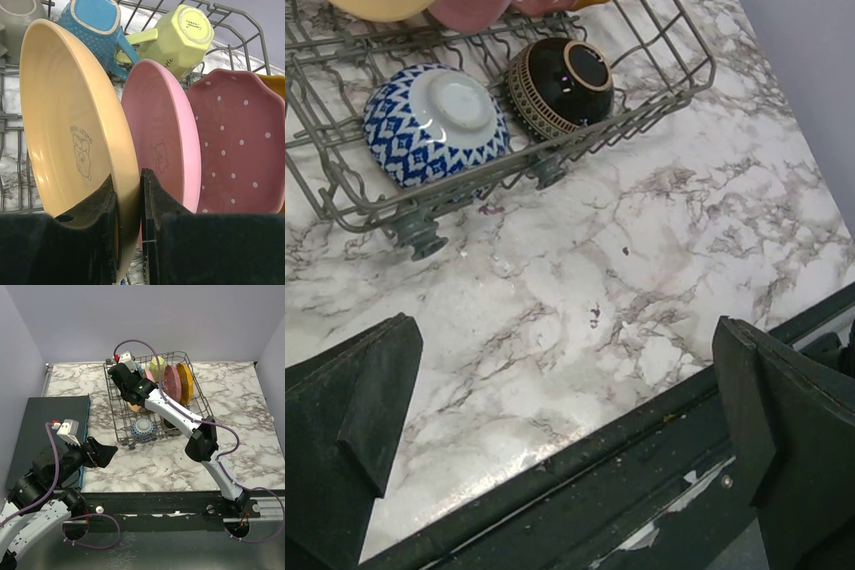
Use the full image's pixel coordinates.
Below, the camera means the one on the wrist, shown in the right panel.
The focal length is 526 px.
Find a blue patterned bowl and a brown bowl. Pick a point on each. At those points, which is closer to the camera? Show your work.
Blue patterned bowl: pixel (435, 122), depth: about 38.1 cm
Brown bowl: pixel (561, 85), depth: about 46.7 cm
Depths: 38.1 < 46.7
Closer to the camera: blue patterned bowl
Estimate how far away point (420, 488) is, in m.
0.354
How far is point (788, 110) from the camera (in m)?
0.826
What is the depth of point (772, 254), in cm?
67.2
